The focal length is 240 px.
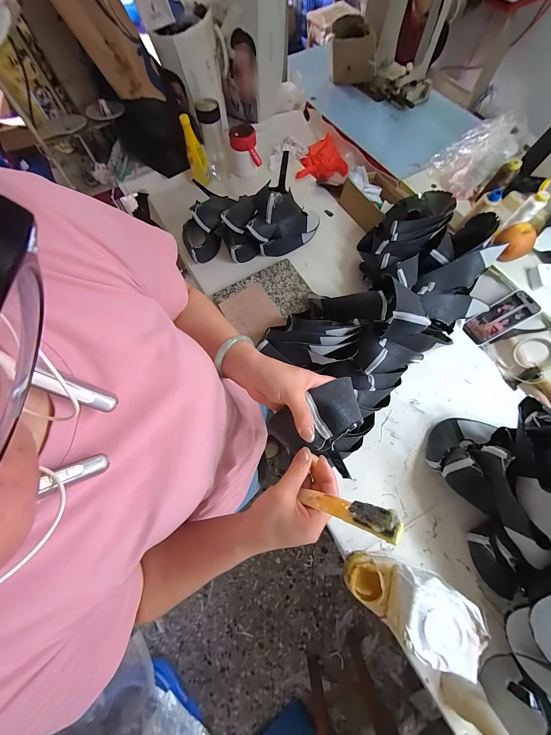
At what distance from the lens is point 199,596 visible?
114.4 centimetres

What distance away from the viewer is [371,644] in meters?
1.031

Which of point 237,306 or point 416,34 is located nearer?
point 237,306

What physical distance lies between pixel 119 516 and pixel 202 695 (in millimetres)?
1538

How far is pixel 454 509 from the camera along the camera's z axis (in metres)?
0.571

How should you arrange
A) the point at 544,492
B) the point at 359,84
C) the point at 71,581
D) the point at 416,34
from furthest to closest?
the point at 416,34 > the point at 359,84 > the point at 544,492 > the point at 71,581

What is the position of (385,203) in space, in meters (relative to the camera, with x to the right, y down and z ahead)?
(0.392, -0.584, 0.873)

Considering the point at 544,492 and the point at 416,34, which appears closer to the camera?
the point at 544,492

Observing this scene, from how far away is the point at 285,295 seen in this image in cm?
76.6

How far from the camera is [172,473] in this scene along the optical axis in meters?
0.225

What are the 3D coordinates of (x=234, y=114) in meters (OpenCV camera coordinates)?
(-0.163, -0.997, 0.963)

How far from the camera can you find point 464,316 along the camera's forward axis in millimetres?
650

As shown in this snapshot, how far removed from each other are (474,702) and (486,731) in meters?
0.029

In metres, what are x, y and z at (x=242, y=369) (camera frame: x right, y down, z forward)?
(-0.042, 0.003, 0.314)

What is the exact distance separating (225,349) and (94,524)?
21.4 centimetres

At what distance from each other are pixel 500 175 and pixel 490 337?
0.461 metres

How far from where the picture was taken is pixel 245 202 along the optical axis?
768 millimetres

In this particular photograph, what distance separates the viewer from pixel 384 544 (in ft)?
1.857

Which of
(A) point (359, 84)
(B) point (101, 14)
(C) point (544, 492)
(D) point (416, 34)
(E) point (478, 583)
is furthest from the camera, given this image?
(D) point (416, 34)

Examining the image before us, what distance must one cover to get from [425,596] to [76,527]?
1.854ft

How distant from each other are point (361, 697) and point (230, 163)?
216.2cm

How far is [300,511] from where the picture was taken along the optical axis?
26.0 centimetres

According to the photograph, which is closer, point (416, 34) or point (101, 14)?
point (101, 14)
